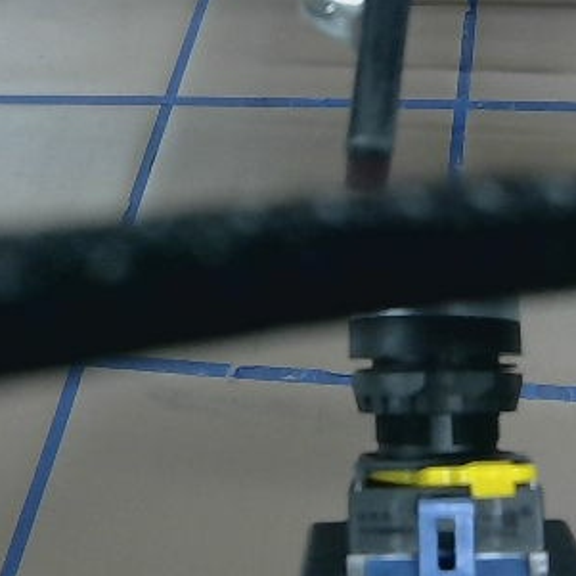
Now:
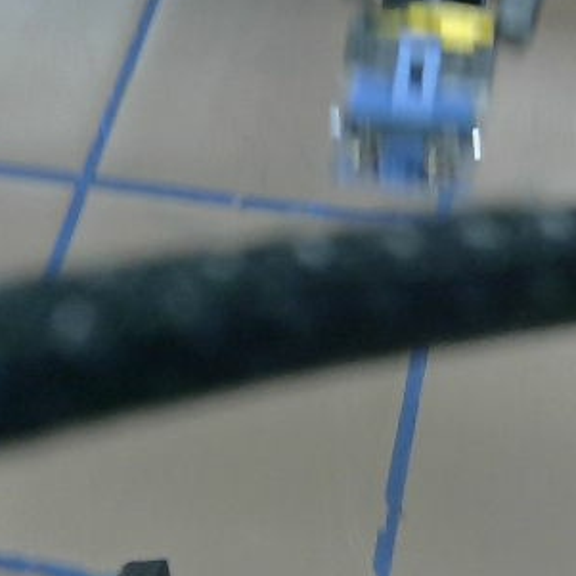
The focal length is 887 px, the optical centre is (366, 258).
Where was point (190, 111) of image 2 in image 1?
hidden
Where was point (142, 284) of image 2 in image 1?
moved
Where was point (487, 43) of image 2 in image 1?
moved
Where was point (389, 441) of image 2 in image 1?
out of view
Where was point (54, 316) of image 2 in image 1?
moved
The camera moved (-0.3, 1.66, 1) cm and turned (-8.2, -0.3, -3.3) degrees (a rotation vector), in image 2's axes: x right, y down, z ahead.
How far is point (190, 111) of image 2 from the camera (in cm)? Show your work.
Same point in image 1: hidden, so can't triangulate
Depth by eye ~ 60.7 cm
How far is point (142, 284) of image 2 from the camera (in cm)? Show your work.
Same point in image 1: it moved, so can't triangulate
Depth by eye ~ 10.1 cm
